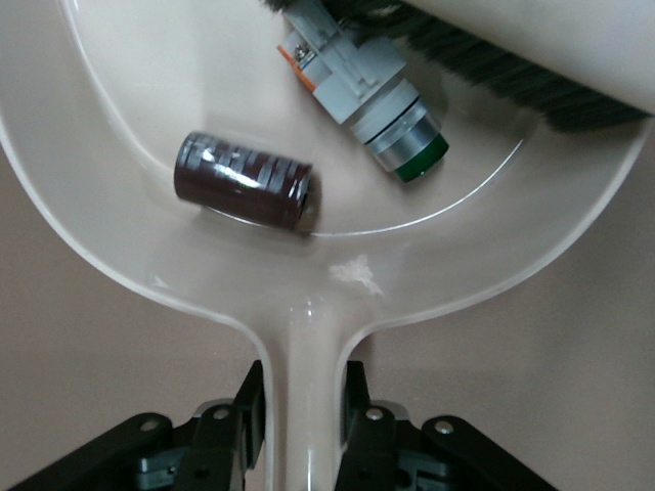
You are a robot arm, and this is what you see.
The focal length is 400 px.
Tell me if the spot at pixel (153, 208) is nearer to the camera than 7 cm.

No

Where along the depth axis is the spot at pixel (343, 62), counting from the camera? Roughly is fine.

Approximately 14 cm

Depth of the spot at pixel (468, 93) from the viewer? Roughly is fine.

Approximately 16 cm

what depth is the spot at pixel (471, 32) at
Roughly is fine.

Approximately 11 cm

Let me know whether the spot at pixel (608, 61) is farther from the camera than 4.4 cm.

Yes

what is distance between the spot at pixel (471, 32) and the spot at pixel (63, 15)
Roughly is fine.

Approximately 15 cm

